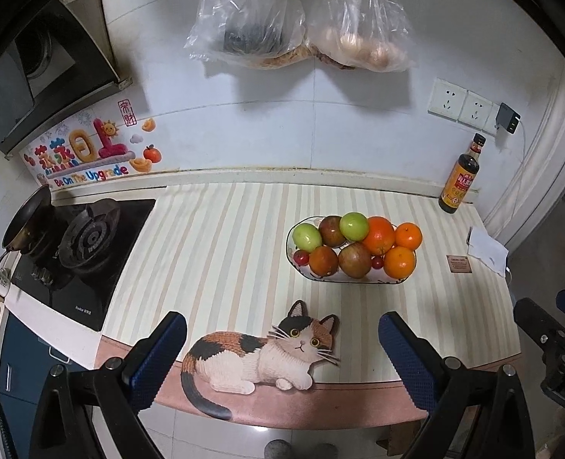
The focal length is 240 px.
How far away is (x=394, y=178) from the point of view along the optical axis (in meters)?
0.57

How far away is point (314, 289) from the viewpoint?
429 mm

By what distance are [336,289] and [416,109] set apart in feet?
1.43

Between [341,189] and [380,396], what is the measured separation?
1.612ft

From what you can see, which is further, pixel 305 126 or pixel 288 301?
pixel 305 126

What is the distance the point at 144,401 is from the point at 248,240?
17.80 inches

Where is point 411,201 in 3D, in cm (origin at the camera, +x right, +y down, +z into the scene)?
(35.5, -8.1, 57.2)

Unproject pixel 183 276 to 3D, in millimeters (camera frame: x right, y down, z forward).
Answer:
(-208, 97, 454)

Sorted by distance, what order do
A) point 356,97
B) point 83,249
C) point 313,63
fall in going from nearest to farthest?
point 313,63, point 356,97, point 83,249

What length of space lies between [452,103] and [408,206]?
0.993ft

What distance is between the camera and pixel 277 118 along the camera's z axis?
487 mm

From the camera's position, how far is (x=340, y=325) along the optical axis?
1.255ft

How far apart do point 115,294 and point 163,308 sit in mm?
145

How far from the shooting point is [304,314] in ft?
1.31

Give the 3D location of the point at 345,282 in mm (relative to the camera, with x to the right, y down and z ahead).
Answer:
(121, 101, 430)

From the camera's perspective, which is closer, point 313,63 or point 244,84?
point 313,63

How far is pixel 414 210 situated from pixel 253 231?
0.42m

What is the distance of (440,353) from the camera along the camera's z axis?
0.33 meters

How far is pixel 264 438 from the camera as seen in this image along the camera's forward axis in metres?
0.75

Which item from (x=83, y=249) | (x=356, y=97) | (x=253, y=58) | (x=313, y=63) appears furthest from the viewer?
(x=83, y=249)

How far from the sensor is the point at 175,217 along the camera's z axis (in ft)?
1.84

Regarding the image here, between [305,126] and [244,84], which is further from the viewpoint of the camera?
[305,126]

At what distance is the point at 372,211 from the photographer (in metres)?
0.55
